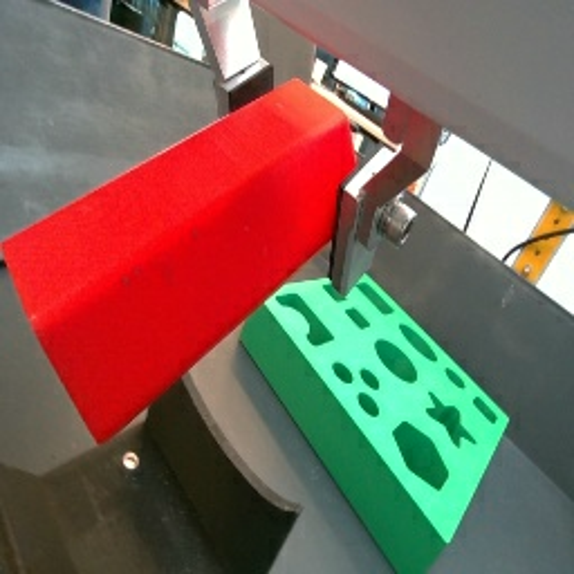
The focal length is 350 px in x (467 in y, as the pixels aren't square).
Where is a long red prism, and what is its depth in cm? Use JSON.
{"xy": [131, 283], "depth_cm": 8.5}
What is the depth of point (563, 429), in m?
0.452
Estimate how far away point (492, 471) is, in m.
0.414
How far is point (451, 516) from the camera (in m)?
0.261
